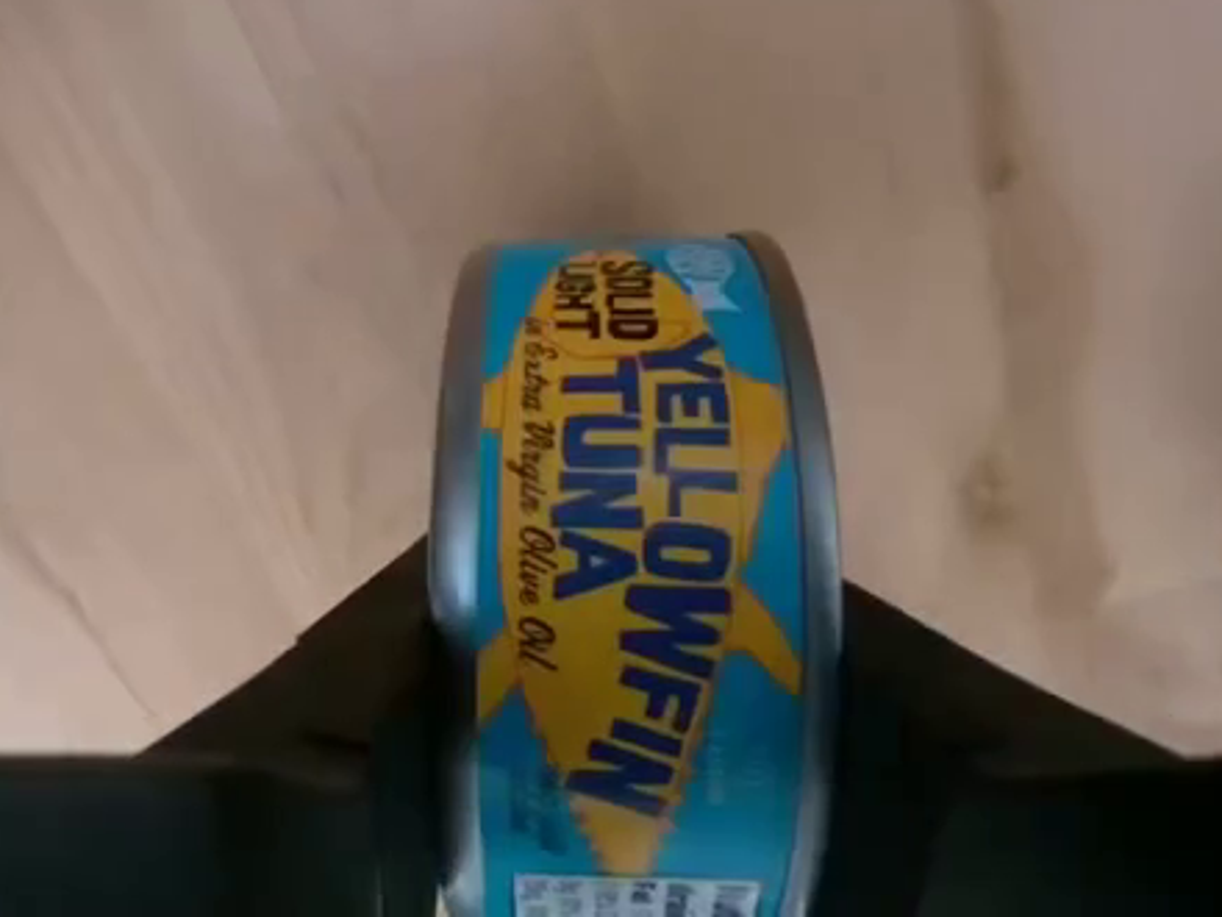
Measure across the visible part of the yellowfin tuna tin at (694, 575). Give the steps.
Physical size ≈ 3.4 cm
Edges: (431, 575), (837, 575)
Apparent size = 837 - 431 = 406 px
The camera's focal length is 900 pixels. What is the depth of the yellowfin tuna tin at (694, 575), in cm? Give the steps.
Distance = focal length · physical size / apparent size = 900 · 3.4 / 406 = 7.5 cm
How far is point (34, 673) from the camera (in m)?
0.207
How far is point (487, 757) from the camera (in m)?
0.074
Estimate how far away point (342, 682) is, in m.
0.069
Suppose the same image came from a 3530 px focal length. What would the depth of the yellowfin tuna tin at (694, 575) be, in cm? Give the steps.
Distance = focal length · physical size / apparent size = 3530 · 3.4 / 406 = 29.6 cm
